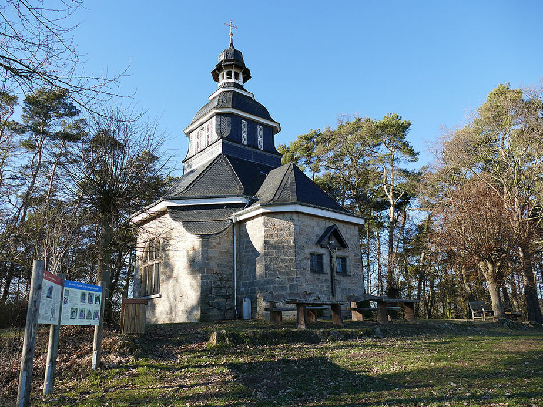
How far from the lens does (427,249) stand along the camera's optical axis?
25.0 meters

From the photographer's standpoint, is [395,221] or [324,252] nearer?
[324,252]

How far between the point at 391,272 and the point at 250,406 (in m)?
21.1

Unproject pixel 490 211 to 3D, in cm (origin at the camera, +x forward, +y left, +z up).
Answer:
(1870, -991, -37)

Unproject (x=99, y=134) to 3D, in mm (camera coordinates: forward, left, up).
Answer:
(10539, 4388, 1764)

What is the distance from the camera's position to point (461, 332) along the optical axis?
13070mm

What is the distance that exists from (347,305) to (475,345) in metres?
6.81

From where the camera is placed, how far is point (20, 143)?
73.0ft

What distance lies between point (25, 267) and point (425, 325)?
1697cm

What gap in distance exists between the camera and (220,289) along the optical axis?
52.4ft

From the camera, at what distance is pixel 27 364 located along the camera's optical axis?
5637 mm

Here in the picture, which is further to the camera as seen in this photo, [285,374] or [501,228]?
[501,228]

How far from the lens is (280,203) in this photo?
1565 cm

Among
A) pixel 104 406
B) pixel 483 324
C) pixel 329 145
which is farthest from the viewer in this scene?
pixel 329 145

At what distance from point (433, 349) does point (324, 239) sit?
7.25m

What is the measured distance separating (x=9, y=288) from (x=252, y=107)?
16.0 meters

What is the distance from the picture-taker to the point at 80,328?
10453mm

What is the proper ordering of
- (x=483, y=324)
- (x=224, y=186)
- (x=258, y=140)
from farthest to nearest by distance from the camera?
(x=258, y=140), (x=224, y=186), (x=483, y=324)

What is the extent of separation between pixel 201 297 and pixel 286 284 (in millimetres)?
3248

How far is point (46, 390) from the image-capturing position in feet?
22.6

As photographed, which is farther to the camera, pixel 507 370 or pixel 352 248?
pixel 352 248

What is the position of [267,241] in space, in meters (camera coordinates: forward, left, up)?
(15.61, 0.14, -1.42)

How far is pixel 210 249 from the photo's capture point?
1627 centimetres
